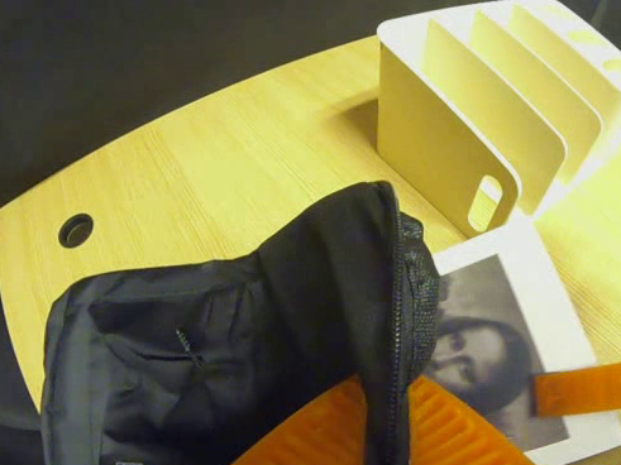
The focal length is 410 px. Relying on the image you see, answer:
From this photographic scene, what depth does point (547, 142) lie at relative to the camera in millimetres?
339

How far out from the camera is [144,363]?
328 mm

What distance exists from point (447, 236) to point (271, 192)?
0.225 metres

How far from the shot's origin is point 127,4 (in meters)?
0.396

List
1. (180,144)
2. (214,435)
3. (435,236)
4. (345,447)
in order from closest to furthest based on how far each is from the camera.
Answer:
(345,447) → (214,435) → (435,236) → (180,144)

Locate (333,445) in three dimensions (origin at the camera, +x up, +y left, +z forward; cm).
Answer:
(-6.3, -0.3, 9.2)

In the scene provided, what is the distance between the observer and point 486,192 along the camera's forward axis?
41.5cm

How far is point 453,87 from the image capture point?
40.7 cm

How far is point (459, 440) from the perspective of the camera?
0.087 m

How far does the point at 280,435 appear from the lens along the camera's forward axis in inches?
3.80

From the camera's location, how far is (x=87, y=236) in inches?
19.54

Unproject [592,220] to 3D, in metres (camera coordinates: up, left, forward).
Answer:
(0.015, -0.369, 0.440)

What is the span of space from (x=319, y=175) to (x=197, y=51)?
0.943 feet

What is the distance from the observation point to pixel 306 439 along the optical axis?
0.095 meters

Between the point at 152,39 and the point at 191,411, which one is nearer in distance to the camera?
the point at 191,411

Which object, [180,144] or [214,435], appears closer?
[214,435]

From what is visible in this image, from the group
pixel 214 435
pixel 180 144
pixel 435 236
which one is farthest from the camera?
pixel 180 144

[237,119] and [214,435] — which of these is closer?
[214,435]

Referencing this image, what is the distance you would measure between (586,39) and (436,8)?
332 mm

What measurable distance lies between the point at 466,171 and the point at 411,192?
4.69 inches

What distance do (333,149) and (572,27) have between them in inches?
15.91

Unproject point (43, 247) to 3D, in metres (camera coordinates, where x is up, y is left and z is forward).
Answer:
(-0.028, 0.391, 0.495)

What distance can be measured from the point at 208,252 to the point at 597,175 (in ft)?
1.816
